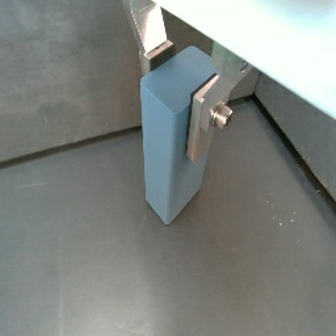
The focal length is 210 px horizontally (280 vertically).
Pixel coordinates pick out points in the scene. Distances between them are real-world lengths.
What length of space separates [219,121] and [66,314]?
152 millimetres

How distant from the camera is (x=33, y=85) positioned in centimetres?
21.5

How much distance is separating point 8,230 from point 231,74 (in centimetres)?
21.2

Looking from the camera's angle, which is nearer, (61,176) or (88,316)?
(88,316)

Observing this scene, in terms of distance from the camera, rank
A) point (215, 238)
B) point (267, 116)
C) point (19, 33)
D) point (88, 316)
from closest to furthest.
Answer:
point (88, 316) → point (215, 238) → point (19, 33) → point (267, 116)

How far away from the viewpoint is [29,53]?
0.211m

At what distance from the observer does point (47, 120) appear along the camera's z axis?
0.222 meters

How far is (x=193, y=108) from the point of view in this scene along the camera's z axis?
0.122m

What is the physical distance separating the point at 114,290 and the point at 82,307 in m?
0.026

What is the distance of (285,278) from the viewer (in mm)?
167

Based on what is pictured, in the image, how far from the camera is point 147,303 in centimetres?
15.8

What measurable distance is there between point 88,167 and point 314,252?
225 millimetres

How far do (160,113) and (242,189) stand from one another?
0.400 ft

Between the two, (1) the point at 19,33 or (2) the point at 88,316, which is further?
(1) the point at 19,33

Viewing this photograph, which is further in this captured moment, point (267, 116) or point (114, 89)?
point (267, 116)

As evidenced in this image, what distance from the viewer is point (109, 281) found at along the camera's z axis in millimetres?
166

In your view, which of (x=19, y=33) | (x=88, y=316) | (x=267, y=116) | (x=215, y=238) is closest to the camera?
(x=88, y=316)

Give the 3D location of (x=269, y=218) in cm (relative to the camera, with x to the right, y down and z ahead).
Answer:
(10.0, 3.5, 19.4)

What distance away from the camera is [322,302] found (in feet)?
0.519

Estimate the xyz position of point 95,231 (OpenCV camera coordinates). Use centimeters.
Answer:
(-6.3, 4.3, 18.7)

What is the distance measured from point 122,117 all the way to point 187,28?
110 mm

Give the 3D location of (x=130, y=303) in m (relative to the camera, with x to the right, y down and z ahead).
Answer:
(-0.026, 0.078, 0.158)

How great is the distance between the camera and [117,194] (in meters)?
0.207
